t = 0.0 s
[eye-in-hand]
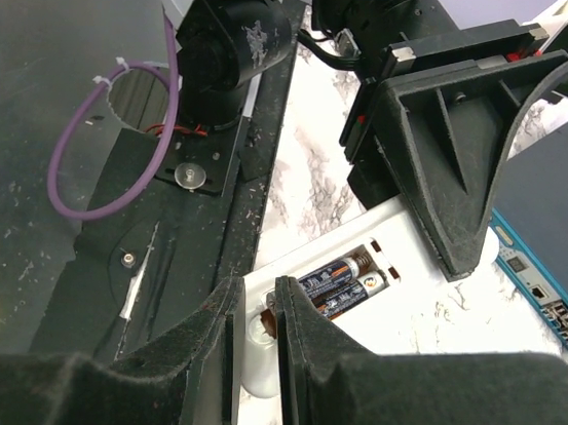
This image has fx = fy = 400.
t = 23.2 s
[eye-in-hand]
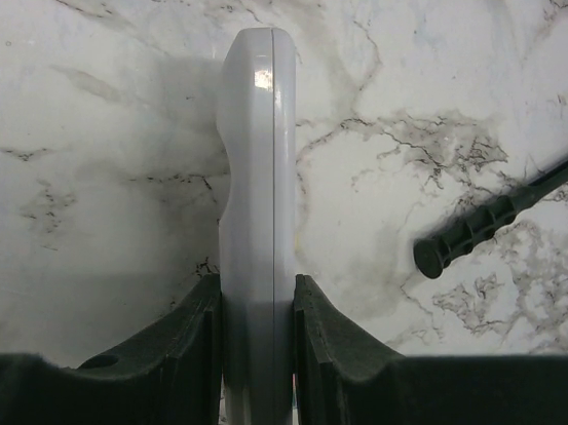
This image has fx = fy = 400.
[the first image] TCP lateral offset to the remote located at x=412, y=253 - right: 6 centimetres
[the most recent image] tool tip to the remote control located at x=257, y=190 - 5 centimetres
